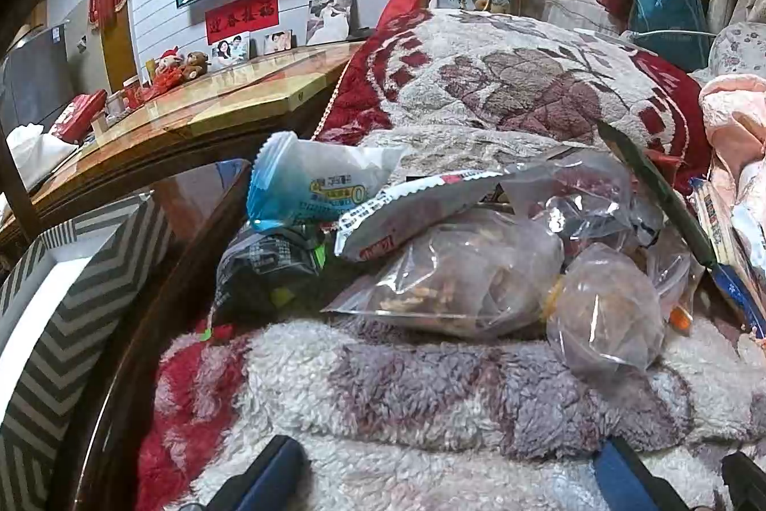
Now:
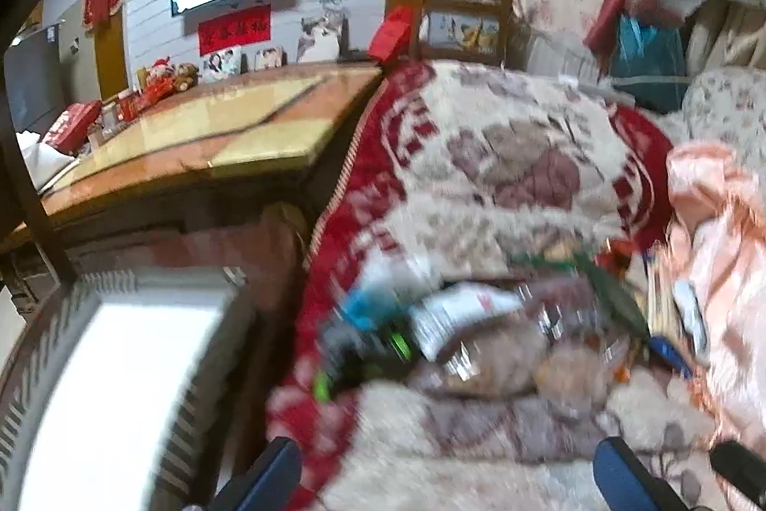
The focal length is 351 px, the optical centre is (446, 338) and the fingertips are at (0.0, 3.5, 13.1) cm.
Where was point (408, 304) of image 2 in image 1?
[343, 201]
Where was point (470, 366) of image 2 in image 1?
[419, 272]
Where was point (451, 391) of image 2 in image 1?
[388, 320]
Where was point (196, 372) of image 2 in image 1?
[67, 303]
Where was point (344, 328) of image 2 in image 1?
[247, 238]
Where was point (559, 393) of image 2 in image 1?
[584, 327]
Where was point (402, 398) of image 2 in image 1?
[314, 337]
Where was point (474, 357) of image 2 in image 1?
[425, 262]
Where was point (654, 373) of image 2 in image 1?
[718, 326]
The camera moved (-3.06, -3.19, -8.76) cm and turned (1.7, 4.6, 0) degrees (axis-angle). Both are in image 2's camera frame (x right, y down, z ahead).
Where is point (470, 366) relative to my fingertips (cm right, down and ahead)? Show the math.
Match in image 1: (419, 272)
Lens distortion: small
With the camera's turn undone = (419, 272) rotated by (-1.7, -4.6, 0) degrees = (391, 282)
Shift in y = 282 - 366 = -84 px
Pixels from centre = 282 - 338 = -56 px
Depth = (focal length * move down - pixels from centre * move ahead) / shift = (351 * (-3.19) - (-56) * (-8.76)) / (-84) = (-1119.69 - 490.56) / (-84) = -1610.25 / (-84) = 19.2 cm
Right of the camera = (x - centre x) * depth / focal length = (470 - 446) * 19.2 / 351 = 1.3 cm
Down from the camera = (y - centre y) * depth / focal length = (366 - 338) * 19.2 / 351 = 1.5 cm
From the fingertips = (right, down, depth) - fingertips = (1.3, 1.5, 19.2) - (0.0, 3.5, 13.1) = (1.3, -2.0, 6.1) cm
If I closed now, would that point be between the fingertips? no
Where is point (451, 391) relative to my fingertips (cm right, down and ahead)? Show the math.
Match in image 1: (388, 320)
Lens distortion: small
With the camera's turn undone = (388, 320) rotated by (-1.7, -4.6, 0) degrees = (359, 330)
Shift in x = 359 - 451 = -92 px
Pixels from centre = 359 - 446 = -87 px
Depth = (focal length * move right - pixels from centre * move ahead) / shift = (351 * (-3.06) - (-87) * (-8.76)) / (-92) = (-1074.06 - 762.12) / (-92) = -1836.18 / (-92) = 20.0 cm
Right of the camera = (x - centre x) * depth / focal length = (451 - 446) * 20.0 / 351 = 0.3 cm
Down from the camera = (y - centre y) * depth / focal length = (391 - 338) * 20.0 / 351 = 3.0 cm
From the fingertips = (right, down, depth) - fingertips = (0.3, 3.0, 20.0) - (0.0, 3.5, 13.1) = (0.3, -0.5, 6.9) cm
If I closed now, would that point be between the fingertips? no
